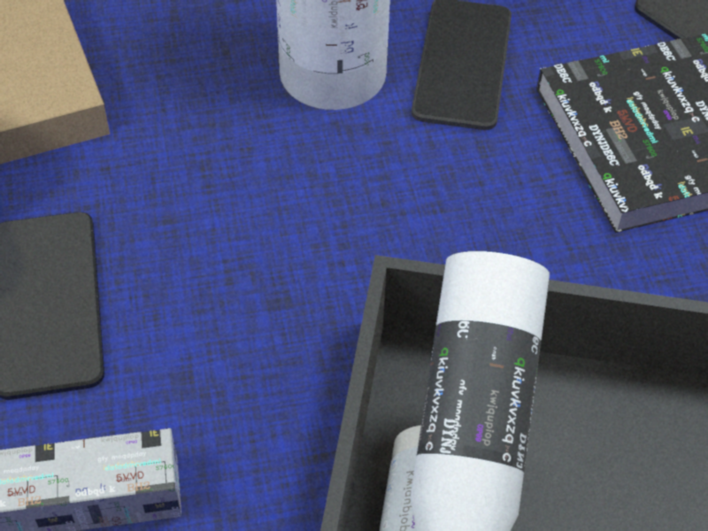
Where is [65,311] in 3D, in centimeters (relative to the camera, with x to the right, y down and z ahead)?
(-20.2, 3.2, 86.1)

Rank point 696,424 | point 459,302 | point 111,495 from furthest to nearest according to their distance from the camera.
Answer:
point 696,424
point 111,495
point 459,302

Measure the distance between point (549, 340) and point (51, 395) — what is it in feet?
1.11

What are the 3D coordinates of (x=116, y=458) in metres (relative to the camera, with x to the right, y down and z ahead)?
(-0.146, 0.119, 0.757)

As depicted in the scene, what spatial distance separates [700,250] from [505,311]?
0.29 meters

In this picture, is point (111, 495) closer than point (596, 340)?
Yes

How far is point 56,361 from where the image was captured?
836 mm

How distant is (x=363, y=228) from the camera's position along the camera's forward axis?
3.016ft

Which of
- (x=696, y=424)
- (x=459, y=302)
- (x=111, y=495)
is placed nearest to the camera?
(x=459, y=302)

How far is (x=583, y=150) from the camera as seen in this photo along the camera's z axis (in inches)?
37.30

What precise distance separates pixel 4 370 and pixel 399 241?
296 mm

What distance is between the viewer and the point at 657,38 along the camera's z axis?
104.8cm

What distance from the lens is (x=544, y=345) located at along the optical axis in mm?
846

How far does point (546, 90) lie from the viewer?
993 millimetres

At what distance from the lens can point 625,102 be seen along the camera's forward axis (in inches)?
38.12

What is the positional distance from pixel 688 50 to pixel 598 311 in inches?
12.17

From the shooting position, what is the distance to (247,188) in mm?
941

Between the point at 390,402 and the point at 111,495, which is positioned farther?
the point at 390,402

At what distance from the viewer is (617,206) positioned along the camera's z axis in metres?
0.91

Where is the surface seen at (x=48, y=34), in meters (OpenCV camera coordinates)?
(-0.246, -0.186, 0.989)

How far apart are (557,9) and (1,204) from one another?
498mm

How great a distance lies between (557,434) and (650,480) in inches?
2.60
